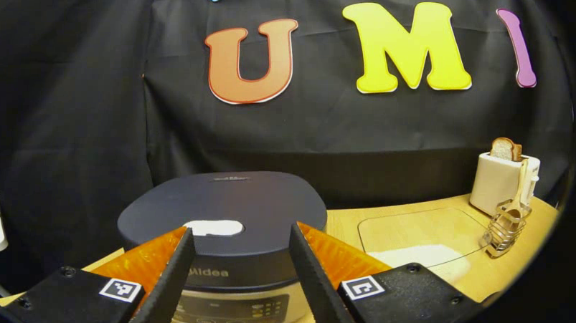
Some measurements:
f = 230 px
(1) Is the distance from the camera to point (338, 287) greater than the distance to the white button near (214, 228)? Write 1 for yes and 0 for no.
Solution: 0
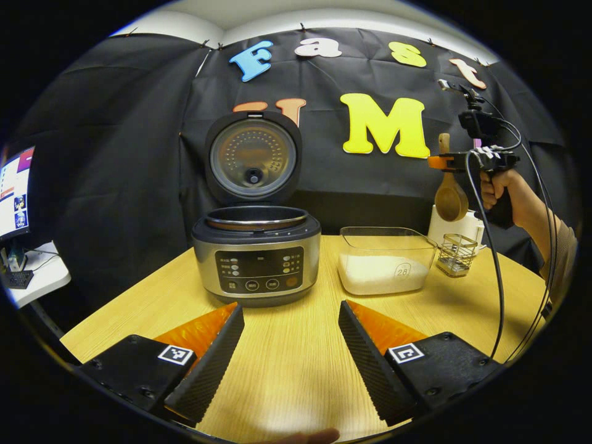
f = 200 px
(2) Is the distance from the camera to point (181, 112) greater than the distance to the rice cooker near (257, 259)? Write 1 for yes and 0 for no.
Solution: 1
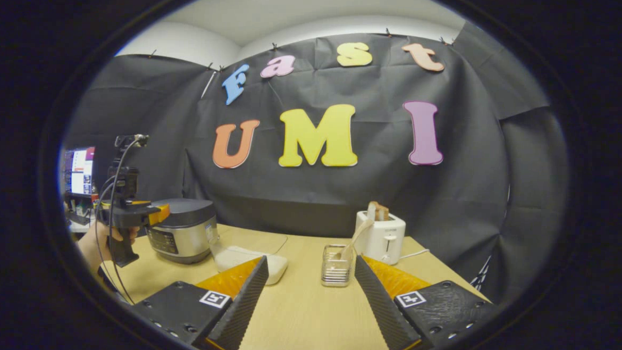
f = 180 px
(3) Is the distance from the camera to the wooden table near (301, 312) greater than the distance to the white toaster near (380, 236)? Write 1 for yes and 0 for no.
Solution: 0
